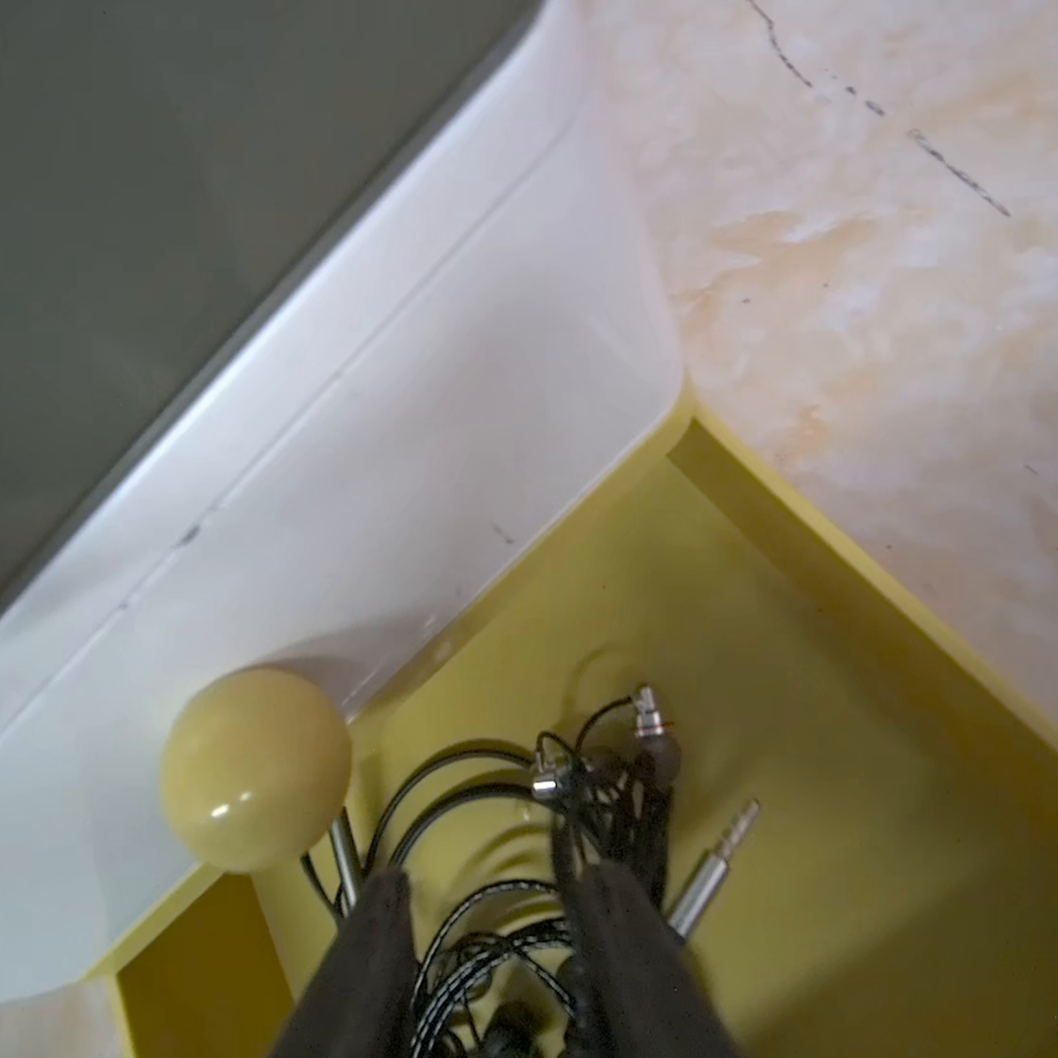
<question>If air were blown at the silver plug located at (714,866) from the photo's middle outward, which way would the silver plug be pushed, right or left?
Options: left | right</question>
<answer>right</answer>
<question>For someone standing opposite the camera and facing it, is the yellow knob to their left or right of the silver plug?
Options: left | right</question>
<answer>right</answer>
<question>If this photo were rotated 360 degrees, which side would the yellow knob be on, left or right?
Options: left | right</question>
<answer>left</answer>
